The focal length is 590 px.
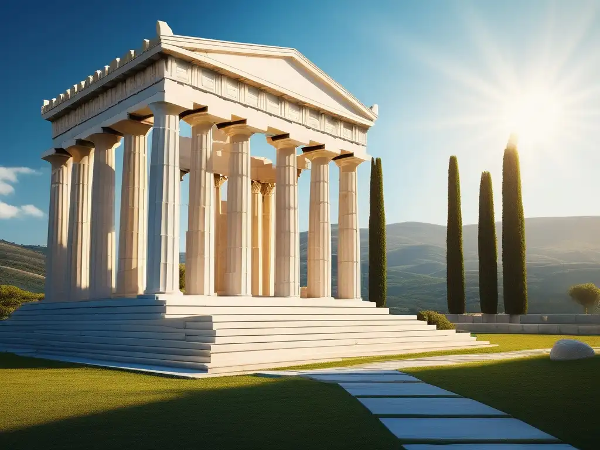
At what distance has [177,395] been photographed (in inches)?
555

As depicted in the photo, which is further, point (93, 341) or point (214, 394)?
point (93, 341)

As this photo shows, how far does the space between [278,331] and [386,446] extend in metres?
17.2

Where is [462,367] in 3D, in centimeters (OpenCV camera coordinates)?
(545, 478, 1984)

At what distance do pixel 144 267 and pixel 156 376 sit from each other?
15300 millimetres

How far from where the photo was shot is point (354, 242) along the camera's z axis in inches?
1556

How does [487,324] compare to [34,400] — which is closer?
[34,400]

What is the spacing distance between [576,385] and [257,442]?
9023mm

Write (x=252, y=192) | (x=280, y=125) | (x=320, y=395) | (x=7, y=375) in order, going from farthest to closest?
(x=252, y=192), (x=280, y=125), (x=7, y=375), (x=320, y=395)

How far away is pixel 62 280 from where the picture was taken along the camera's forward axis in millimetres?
37562

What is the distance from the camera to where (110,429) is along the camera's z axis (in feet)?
32.0

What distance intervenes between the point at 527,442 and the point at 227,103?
25860mm

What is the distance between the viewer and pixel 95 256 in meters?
33.1

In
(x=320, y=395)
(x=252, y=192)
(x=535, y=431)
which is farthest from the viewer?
(x=252, y=192)

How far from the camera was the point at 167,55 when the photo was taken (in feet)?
94.5

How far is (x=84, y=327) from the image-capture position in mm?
29438

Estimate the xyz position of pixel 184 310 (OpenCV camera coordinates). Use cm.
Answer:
(-511, 379, 2617)

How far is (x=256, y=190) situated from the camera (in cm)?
4516

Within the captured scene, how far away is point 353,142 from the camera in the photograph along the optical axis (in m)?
40.1

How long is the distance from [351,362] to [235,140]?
14494 mm

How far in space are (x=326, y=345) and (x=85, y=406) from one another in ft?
50.6

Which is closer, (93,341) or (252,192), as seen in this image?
(93,341)

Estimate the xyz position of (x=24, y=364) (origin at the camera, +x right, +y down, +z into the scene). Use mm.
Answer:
(-11362, 5759, 24406)
